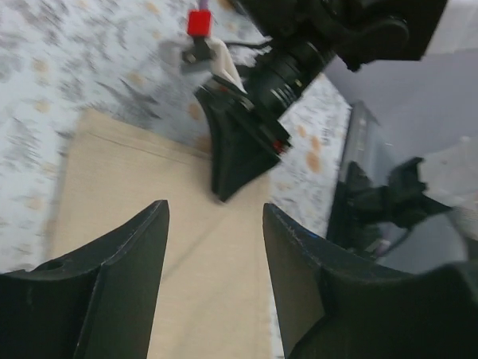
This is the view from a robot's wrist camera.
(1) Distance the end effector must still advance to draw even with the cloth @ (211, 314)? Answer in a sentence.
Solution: In the pointing direction, the distance still to close between the jaws and the cloth @ (211, 314) is 0.9cm.
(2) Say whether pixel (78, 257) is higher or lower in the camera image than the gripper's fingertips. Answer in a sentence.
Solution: In the camera image, pixel (78, 257) appears lower than the gripper's fingertips.
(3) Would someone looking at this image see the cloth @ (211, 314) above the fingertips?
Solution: No.
